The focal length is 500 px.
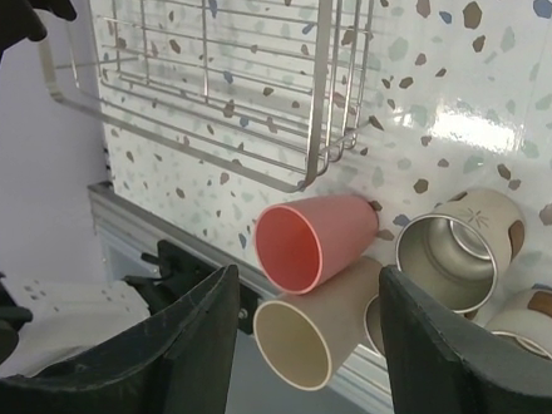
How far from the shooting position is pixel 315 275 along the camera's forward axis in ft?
1.397

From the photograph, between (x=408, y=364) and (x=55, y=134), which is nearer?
(x=408, y=364)

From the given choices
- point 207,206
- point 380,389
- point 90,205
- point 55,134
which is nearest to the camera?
point 380,389

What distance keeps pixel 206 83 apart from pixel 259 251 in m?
0.229

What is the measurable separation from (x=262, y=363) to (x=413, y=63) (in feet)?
1.511

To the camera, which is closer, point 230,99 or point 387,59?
point 387,59

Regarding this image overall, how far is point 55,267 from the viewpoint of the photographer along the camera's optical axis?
2.833 ft

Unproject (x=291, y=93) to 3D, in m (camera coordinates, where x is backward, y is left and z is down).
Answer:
(-0.498, -0.016, -0.114)

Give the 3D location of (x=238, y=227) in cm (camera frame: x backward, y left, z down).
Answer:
(-62.9, 4.6, 2.6)

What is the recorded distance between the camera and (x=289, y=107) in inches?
19.95

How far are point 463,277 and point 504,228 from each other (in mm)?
64

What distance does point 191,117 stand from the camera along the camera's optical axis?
0.619 meters

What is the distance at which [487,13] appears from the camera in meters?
0.349

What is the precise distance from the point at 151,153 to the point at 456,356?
2.198ft

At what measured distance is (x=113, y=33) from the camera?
2.199 ft

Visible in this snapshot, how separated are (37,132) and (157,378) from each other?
77.8 cm

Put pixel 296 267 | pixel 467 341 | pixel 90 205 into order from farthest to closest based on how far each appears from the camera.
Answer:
1. pixel 90 205
2. pixel 296 267
3. pixel 467 341

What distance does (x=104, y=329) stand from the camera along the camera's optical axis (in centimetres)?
52.8

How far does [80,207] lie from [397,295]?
827 millimetres

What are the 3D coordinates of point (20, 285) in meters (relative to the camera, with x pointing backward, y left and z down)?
(-0.437, 0.219, 0.068)

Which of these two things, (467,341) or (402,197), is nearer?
(467,341)

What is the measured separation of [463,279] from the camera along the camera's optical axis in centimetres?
39.5

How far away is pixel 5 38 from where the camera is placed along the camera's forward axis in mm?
226
